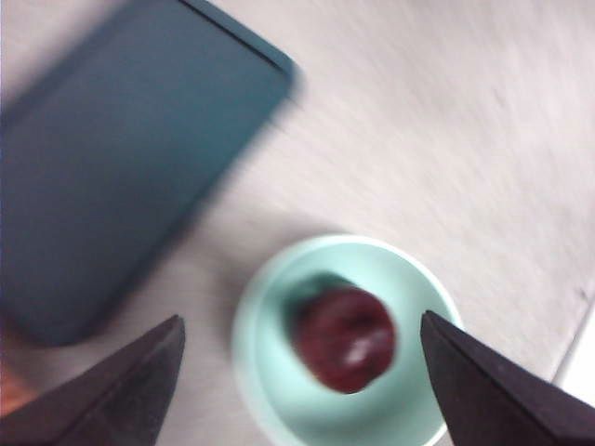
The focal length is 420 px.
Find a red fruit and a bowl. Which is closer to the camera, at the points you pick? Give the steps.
Red fruit: at (344, 330), depth: about 22.6 cm
Bowl: at (314, 413), depth: about 25.7 cm
Depths: 22.6 < 25.7
Answer: red fruit
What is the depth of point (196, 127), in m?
0.311
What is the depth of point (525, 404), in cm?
7.5
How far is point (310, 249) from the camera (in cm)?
25.4
